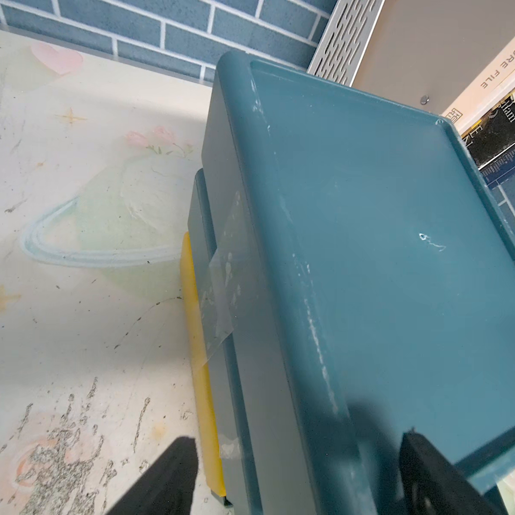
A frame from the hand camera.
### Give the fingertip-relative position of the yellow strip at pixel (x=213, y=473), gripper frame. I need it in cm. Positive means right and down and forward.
-6.0, 12.5, 6.3

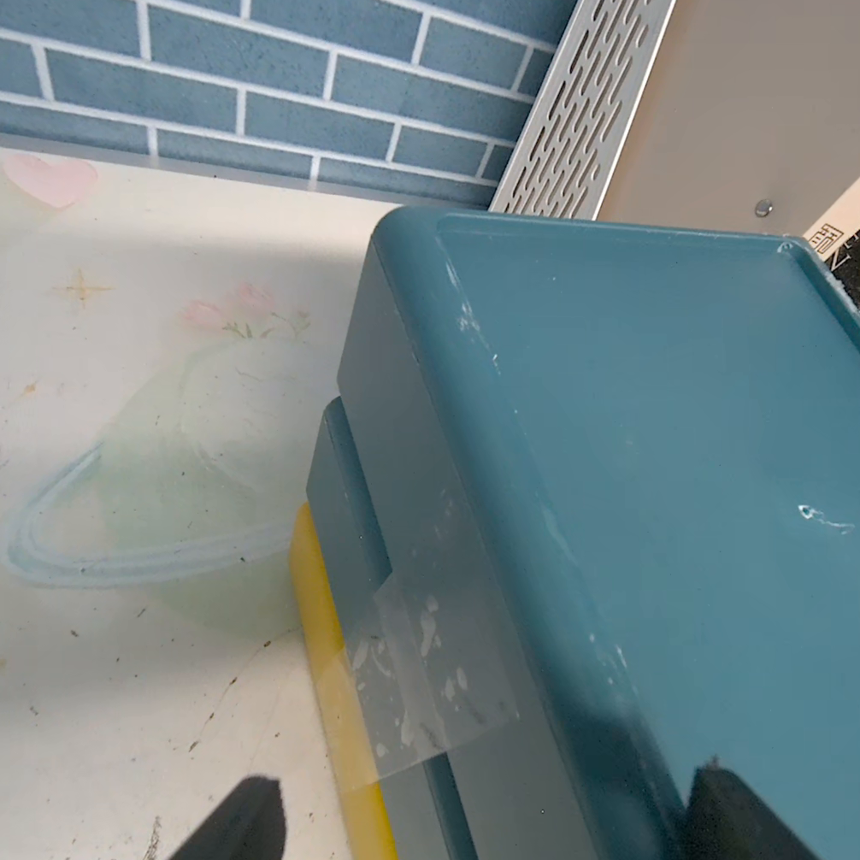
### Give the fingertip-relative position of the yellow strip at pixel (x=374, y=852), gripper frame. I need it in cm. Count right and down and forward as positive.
-4.5, 15.7, 8.0

